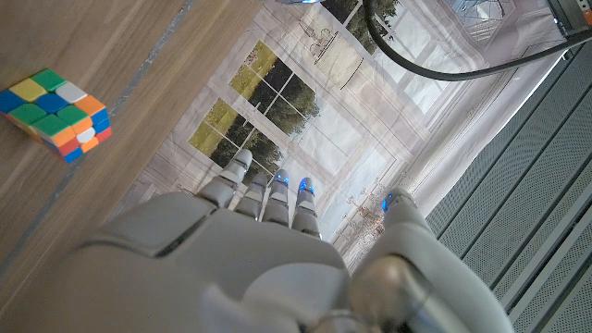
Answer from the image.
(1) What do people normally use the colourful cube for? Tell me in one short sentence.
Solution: It is a puzzle that people twist and turn to get each face all one colour.
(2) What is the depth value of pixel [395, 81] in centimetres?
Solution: 65.5 centimeters
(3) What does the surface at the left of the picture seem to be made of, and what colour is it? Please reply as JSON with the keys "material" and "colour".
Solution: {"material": "wood", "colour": "brown"}
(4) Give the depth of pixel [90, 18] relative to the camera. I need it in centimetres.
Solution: 21.5 centimeters
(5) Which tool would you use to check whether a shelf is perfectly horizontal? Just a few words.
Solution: A spirit level
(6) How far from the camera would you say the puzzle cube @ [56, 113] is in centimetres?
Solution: 20.3 centimeters
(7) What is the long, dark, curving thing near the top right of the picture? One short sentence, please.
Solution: It is a black cable.
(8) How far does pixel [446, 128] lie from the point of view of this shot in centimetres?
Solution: 71.1 centimeters
